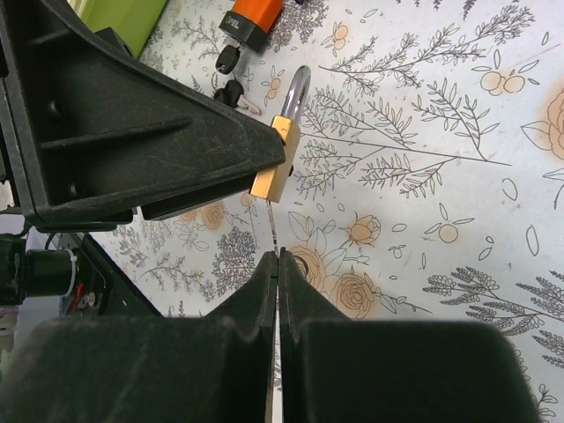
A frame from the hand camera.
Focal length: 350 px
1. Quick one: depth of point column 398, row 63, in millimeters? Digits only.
200
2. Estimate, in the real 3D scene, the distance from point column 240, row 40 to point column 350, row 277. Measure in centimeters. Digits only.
19.8
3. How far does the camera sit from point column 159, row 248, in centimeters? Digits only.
35.1
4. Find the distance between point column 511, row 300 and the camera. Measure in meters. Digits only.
0.152
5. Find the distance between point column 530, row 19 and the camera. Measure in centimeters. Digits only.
15.9
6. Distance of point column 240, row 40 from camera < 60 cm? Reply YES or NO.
YES
